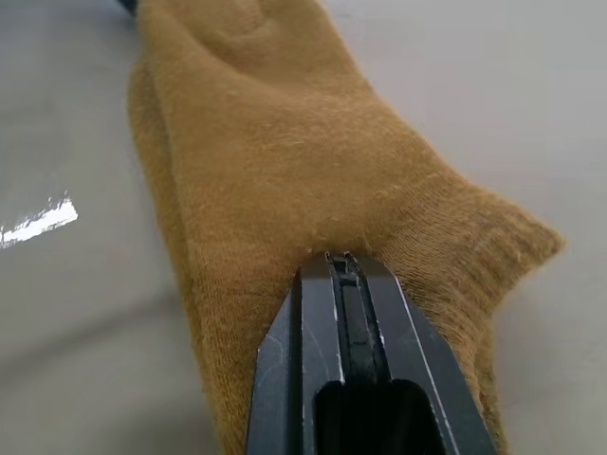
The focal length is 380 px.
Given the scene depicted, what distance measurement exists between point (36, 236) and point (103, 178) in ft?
0.085

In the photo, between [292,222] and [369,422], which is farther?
[292,222]

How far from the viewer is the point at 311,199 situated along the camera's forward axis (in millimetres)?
105

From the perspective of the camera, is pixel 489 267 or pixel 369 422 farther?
pixel 489 267

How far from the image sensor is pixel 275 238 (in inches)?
3.88

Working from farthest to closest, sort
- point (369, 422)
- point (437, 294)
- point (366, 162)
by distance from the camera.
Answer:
point (366, 162)
point (437, 294)
point (369, 422)

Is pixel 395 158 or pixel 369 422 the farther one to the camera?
pixel 395 158

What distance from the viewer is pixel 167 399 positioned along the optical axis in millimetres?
88

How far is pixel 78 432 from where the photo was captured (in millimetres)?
86

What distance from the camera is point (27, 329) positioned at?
9.5 centimetres

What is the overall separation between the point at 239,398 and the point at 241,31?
12.8 cm

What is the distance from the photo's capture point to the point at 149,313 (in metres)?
0.099

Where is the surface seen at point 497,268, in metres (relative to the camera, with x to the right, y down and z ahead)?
(0.048, 0.010, 0.089)

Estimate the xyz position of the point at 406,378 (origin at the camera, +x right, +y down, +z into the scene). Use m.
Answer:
(0.017, 0.023, 0.057)

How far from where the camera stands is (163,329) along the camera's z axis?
0.317 ft

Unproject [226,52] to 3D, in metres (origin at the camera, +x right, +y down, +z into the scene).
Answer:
(-0.026, -0.064, 0.135)

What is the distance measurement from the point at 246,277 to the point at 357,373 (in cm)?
4.0

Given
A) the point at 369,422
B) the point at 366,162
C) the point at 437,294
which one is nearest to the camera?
the point at 369,422

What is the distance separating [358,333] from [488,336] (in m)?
0.047

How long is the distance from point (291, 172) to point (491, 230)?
0.182ft

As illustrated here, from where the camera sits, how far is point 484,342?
0.293 ft

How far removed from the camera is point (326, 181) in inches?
4.24

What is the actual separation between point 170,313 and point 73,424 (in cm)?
3.3
